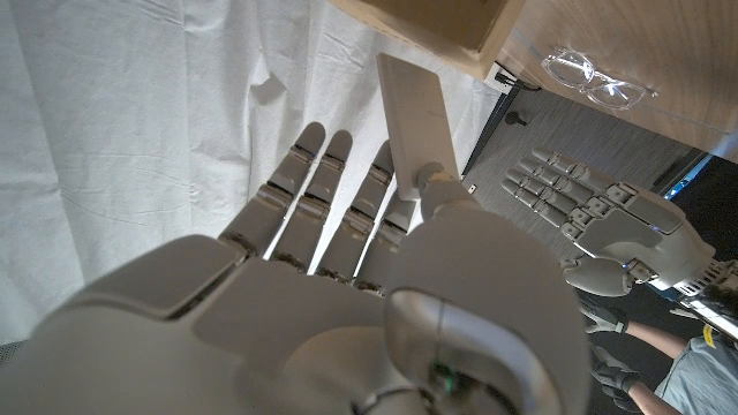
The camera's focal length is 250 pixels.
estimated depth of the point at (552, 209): 34.5 cm
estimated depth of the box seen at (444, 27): 12.4 cm
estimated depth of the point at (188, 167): 53.7 cm
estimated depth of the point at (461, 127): 86.9 cm
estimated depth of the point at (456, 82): 75.7 cm
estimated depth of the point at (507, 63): 63.5 cm
